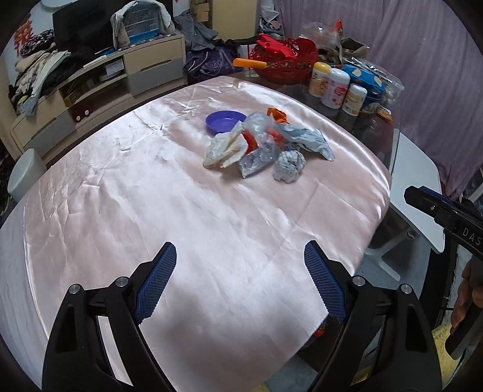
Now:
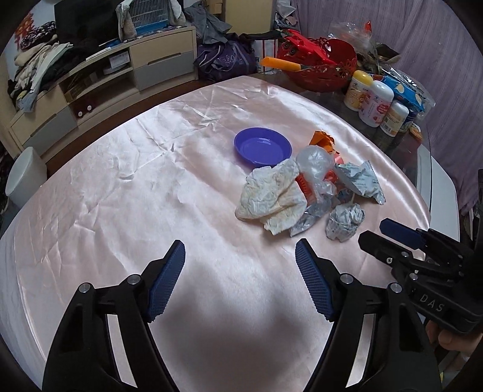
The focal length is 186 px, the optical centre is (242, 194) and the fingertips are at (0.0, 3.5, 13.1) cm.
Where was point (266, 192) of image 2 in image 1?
[221, 143]
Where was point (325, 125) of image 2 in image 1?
[283, 107]
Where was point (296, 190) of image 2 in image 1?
[241, 138]
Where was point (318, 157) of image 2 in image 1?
[258, 116]
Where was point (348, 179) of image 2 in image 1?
[286, 133]
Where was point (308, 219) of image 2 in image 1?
[254, 161]
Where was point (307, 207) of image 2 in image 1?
[250, 150]
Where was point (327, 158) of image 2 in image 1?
[265, 117]
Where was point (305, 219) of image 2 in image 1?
[252, 161]
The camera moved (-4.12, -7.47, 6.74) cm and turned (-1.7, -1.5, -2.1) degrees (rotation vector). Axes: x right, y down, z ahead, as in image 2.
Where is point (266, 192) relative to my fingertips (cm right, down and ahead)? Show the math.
In image 1: (221, 143)
Lens distortion: small
Corrected for the turn = (221, 143) rotated by (1.7, 1.5, 2.1) degrees = (228, 136)
Parallax in y = 136 - 192 = -56 px
Pixels from centre = 136 - 194 = -58 px
Depth = (focal length * move down - pixels from centre * move ahead) / parallax = (186 * (-7.47) - (-58) * 6.74) / (-56) = (-1389.42 - (-390.92)) / (-56) = -998.5 / (-56) = 17.8 cm
Right of the camera = (x - centre x) * depth / focal length = (266 - 242) * 17.8 / 186 = 2.3 cm
Down from the camera = (y - centre y) * depth / focal length = (192 - 194) * 17.8 / 186 = -0.2 cm
Offset = (right, down, depth) - fingertips = (2.3, -0.2, 17.8) - (0.0, 3.5, 13.1) = (2.3, -3.7, 4.7) cm
Between the fingers? no
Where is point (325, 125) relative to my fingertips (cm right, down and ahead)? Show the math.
In image 1: (283, 107)
Lens distortion: too large to triangulate
Estimated depth ~ 28.7 cm
Right of the camera ~ 14.6 cm
Down from the camera ~ -12.0 cm
Offset = (right, down, depth) - fingertips = (14.6, -12.0, 28.7) - (0.0, 3.5, 13.1) = (14.6, -15.5, 15.6) cm
Between the fingers? no
